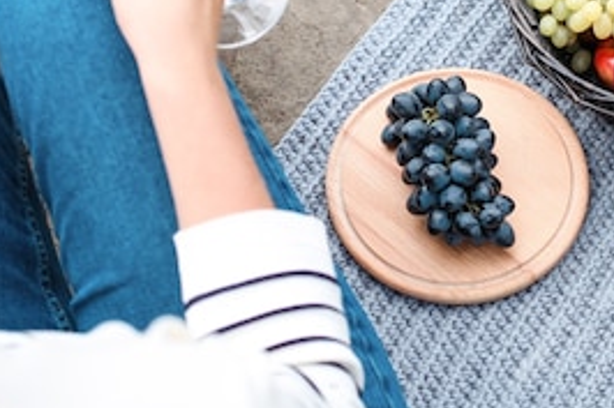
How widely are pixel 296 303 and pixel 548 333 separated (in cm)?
63

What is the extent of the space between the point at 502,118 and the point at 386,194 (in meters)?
0.18

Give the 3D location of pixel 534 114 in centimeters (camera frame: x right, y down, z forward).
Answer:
(29, -11, 144)

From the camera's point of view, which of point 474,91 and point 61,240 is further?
point 474,91

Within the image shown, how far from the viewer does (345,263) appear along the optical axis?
145cm

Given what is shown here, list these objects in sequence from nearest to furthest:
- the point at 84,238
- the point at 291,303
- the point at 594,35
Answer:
the point at 291,303
the point at 84,238
the point at 594,35

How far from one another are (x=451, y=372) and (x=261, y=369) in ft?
2.41

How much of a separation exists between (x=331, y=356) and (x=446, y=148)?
56 centimetres

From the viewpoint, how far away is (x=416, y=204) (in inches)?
53.1

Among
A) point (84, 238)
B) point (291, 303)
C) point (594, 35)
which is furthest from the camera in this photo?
point (594, 35)

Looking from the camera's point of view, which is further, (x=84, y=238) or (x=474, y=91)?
(x=474, y=91)

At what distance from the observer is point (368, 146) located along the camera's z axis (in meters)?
1.44

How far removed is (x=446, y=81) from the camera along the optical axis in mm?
1378

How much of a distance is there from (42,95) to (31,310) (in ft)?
0.63

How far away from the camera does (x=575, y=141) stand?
1.43 m

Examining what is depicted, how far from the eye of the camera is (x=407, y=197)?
1415 millimetres

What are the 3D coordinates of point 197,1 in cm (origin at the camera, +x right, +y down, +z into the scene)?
(-9, -17, 97)

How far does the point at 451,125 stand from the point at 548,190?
17 centimetres

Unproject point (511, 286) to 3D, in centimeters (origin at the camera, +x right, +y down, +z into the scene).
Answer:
(25, 10, 139)

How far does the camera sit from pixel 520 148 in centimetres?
143

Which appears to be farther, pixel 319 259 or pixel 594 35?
pixel 594 35

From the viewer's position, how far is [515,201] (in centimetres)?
141

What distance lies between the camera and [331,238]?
1.46 metres
